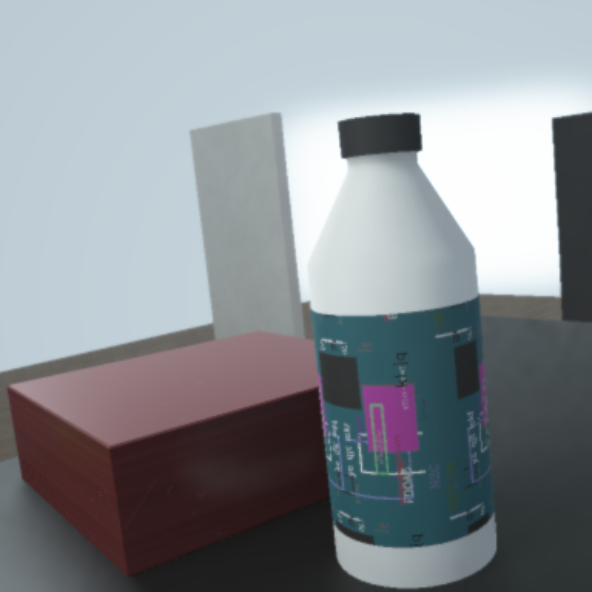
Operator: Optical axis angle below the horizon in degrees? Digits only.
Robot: 8
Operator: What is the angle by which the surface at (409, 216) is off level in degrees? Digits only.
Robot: 61
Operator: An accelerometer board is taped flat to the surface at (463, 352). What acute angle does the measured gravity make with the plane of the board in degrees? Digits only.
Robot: 0
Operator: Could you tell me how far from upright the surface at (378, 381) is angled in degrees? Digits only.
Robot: 0
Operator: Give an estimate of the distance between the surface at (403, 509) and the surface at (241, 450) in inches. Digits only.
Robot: 3
